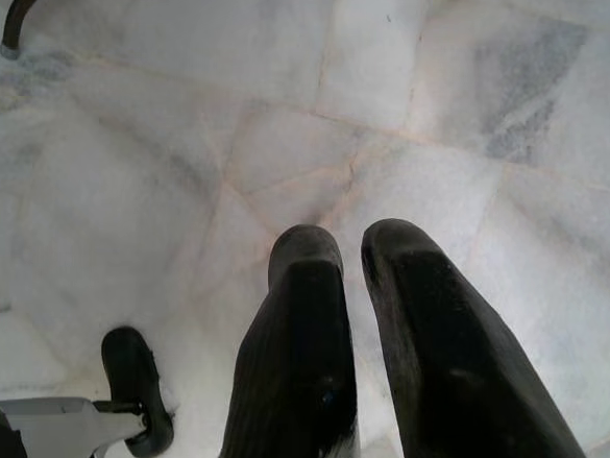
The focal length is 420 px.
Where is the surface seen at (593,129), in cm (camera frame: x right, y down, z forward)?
(45.7, -15.7, 66.9)

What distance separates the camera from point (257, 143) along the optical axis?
0.669 meters

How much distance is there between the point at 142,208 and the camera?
26.09 inches

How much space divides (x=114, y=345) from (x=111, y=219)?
0.638ft

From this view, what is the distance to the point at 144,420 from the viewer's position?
1.933ft

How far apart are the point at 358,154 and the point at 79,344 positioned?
1.724 ft

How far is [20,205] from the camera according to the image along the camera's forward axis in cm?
66.8

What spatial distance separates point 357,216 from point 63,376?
1.700 feet

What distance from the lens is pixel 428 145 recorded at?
66.8 centimetres

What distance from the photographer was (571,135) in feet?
2.195

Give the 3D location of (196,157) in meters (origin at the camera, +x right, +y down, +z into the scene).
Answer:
(-0.173, -0.115, 0.669)

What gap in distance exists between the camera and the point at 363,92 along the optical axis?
0.675 meters

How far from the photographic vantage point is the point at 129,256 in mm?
656

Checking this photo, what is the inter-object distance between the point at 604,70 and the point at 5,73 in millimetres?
975

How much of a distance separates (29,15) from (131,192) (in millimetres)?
354

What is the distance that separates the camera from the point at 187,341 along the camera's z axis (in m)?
0.644

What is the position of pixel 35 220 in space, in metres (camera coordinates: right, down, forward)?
(-0.431, -0.013, 0.665)

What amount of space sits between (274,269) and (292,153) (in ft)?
1.951
